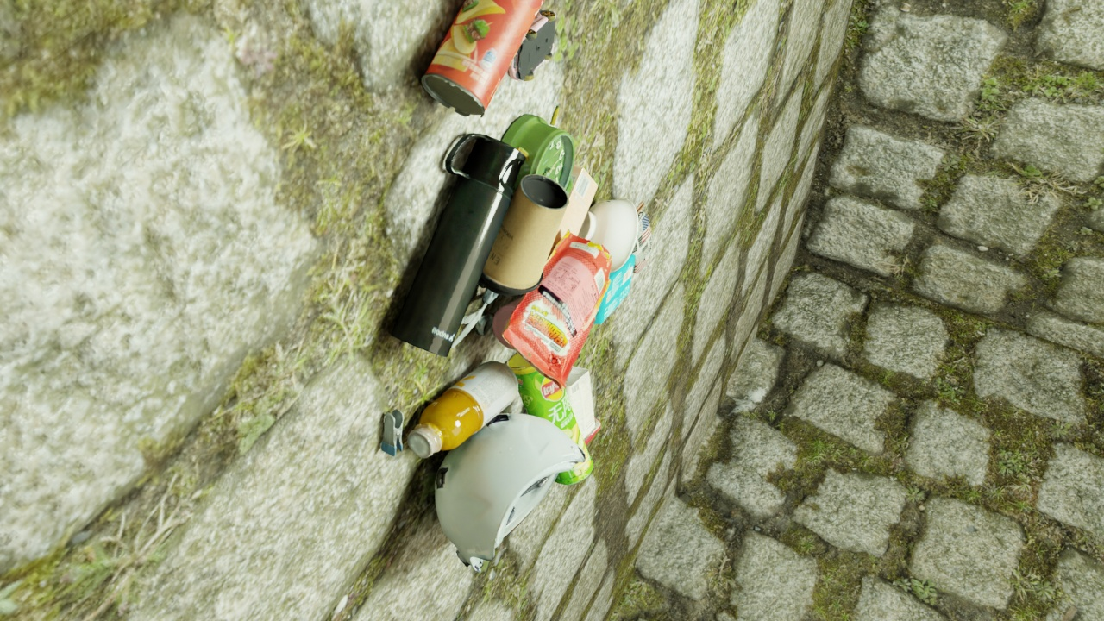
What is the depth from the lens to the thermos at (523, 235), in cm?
94.3
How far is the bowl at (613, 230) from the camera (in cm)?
122.2
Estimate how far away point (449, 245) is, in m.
0.842
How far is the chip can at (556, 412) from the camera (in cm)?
121.3
